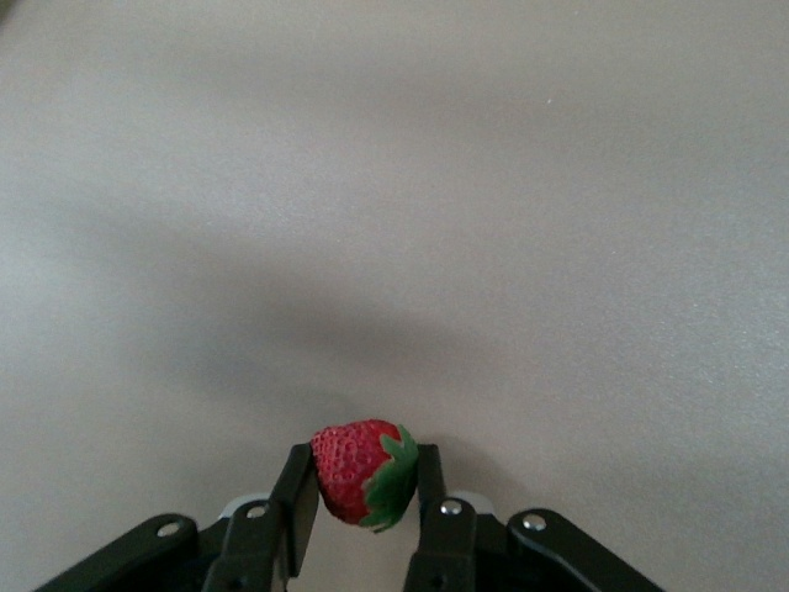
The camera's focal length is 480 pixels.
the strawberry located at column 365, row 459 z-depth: 13.7 centimetres
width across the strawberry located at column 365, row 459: 2.9 centimetres
